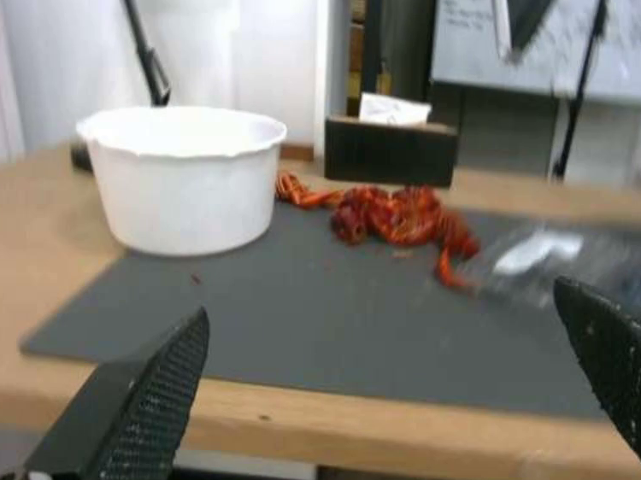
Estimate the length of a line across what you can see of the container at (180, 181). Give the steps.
Real size ≈ 18.1 cm
Edges: (97, 181), (274, 181)
Size in pixels = 274 - 97 = 177 px
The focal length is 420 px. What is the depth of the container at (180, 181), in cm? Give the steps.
Distance = focal length × real size / size in pixels = 420 × 18.1 / 177 = 42.9 cm
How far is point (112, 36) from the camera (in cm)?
82.3
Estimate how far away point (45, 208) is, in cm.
52.4
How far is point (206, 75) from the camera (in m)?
0.843
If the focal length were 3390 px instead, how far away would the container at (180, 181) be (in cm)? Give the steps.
Distance = focal length × real size / size in pixels = 3390 × 18.1 / 177 = 346.7 cm
